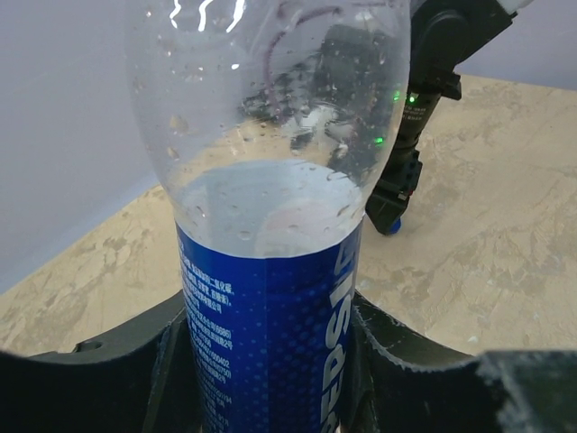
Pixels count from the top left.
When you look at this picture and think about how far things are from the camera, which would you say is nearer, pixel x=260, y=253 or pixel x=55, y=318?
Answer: pixel x=260, y=253
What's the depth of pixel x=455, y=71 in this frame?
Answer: ~74.0 cm
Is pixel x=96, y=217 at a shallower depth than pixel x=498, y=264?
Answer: no
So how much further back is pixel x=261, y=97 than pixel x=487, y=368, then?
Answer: ~2.1 cm
